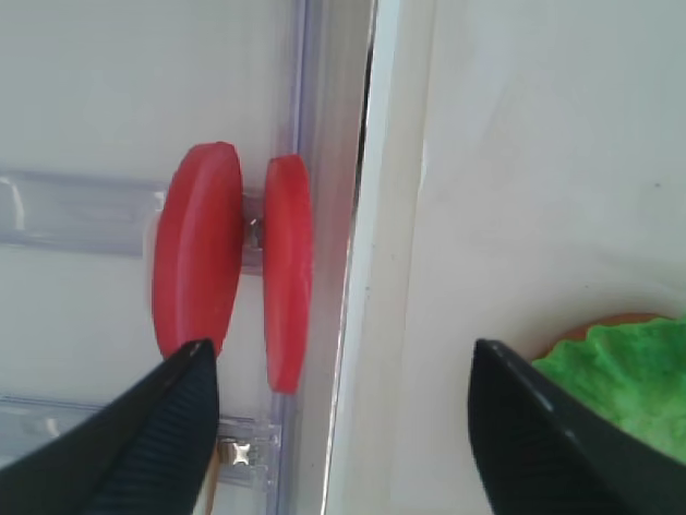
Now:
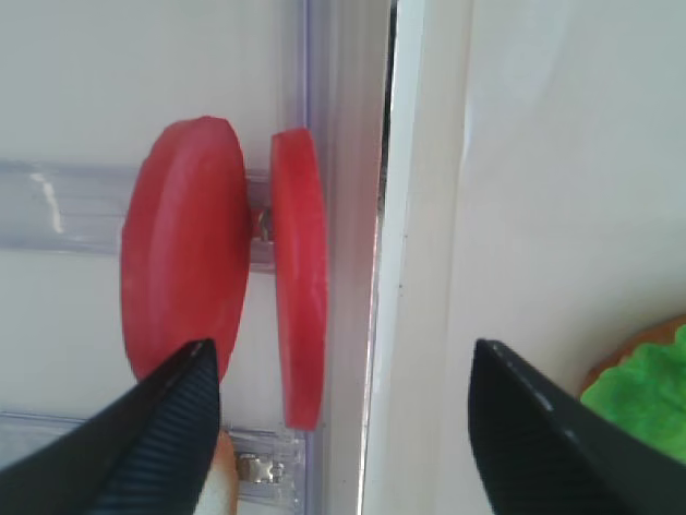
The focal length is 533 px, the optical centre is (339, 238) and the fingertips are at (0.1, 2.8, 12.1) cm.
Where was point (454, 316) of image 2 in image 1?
[411, 315]
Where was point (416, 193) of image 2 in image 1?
[382, 209]
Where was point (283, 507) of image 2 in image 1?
[257, 489]
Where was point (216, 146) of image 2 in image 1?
[225, 166]
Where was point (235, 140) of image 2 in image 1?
[237, 162]
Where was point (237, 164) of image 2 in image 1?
[237, 182]
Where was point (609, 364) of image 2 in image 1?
[537, 357]
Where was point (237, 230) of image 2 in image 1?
[233, 238]
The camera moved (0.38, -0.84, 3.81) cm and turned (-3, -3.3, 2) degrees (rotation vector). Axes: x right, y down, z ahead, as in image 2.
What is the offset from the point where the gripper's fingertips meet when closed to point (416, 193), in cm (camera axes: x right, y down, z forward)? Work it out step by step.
Same point in image 1: (382, 209)
Lens distortion: small, but the shift is too small to rely on once the turn is undone
Estimated depth ≈ 18.9 cm
Right of the camera = (x - centre x) * depth / focal length = (416 - 339) * 18.9 / 533 = 2.7 cm
Down from the camera = (y - centre y) * depth / focal length = (193 - 238) * 18.9 / 533 = -1.6 cm
Offset = (right, down, depth) - fingertips = (2.7, -1.6, 18.9) - (0.1, 2.8, 12.1) = (2.6, -4.4, 6.8) cm
Would the fingertips close on that exact spot? no
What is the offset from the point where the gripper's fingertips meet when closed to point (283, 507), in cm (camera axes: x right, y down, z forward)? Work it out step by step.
Same point in image 1: (257, 489)
Lens distortion: small
Corrected for the turn = (257, 489) rotated by (3, 3.3, -2) degrees = (298, 456)
Shift in y = 456 - 507 = -51 px
Pixels from centre = 456 - 238 = 218 px
Depth = (focal length * move down - pixels from centre * move ahead) / shift = (533 * (-0.84) - 218 * 3.81) / (-51) = (-447.72 - 830.58) / (-51) = -1278.3 / (-51) = 25.1 cm
Right of the camera ≈ -2.6 cm
Down from the camera ≈ 12.5 cm
Offset = (right, down, depth) - fingertips = (-2.6, 12.5, 25.1) - (0.1, 2.8, 12.1) = (-2.7, 9.7, 13.0) cm
Would the fingertips close on that exact spot? no
